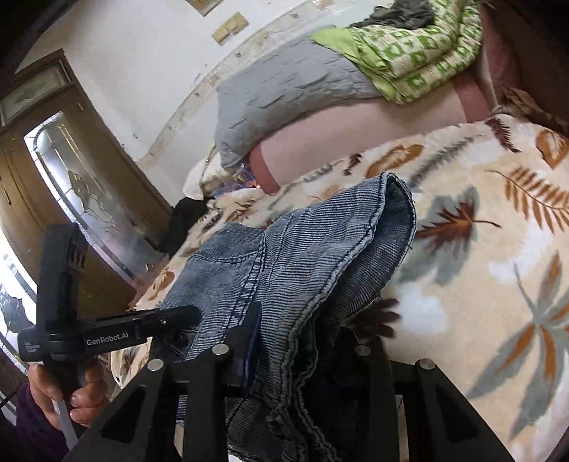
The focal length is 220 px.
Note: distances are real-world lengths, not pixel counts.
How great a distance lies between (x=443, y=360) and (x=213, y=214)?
877 millimetres

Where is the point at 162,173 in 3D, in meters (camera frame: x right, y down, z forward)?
(-0.872, -0.539, 1.268)

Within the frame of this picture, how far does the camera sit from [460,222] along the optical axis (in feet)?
0.673

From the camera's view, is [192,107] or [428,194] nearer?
[428,194]

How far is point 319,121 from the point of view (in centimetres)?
54.2

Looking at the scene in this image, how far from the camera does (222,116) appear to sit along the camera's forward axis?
673 millimetres

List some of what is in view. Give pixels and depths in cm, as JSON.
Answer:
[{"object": "jeans", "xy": [302, 256], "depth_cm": 11.3}]

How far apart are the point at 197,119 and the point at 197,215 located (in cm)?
53.1

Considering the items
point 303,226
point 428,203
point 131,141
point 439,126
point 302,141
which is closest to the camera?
point 303,226

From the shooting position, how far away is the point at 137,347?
43.6 cm

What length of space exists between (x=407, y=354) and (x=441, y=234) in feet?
0.488

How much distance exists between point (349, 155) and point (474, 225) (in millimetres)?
441

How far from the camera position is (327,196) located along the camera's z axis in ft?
1.484

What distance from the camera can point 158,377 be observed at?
0.055 meters

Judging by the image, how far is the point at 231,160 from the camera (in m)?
0.734

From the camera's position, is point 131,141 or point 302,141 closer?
point 302,141

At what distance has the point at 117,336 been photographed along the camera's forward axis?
0.100 m

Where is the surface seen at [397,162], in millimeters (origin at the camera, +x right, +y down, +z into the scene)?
(229, -184, 390)
